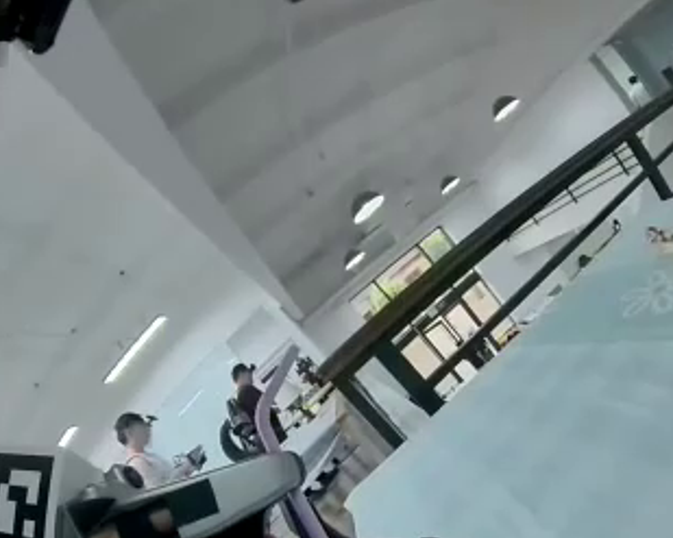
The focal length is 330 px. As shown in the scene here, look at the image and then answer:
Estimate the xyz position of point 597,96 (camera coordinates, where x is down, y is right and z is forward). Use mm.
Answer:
(-2931, 3675, 4070)

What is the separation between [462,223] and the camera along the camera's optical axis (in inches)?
281.10

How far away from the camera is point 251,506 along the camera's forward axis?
147mm

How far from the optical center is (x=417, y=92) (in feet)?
17.119

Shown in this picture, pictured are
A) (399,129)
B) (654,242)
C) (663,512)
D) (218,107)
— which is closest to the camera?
(663,512)

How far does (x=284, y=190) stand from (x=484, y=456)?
514.7 cm

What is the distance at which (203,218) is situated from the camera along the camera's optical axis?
214.8cm

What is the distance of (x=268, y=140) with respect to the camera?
427.4 cm

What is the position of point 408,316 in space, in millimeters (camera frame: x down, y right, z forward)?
(130, 200, 909)

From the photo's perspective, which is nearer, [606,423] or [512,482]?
[606,423]

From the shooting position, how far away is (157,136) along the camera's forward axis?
1.406m

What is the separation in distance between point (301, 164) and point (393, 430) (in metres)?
4.704

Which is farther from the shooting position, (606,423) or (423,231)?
(423,231)

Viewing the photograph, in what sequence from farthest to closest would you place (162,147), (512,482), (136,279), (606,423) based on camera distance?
(136,279) → (162,147) → (512,482) → (606,423)

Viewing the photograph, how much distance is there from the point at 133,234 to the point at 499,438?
434.3cm

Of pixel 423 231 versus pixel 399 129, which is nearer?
pixel 399 129

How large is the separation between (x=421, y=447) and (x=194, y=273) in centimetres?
514.2

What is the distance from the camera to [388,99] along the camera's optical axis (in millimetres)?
5002

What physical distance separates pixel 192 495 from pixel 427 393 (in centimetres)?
82.7

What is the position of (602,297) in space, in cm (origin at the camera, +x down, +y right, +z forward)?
(2.5, 52.9, 53.8)

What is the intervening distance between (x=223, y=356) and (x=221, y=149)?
298.4cm

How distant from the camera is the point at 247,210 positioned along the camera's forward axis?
5.037 metres

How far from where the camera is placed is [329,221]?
6.811 metres
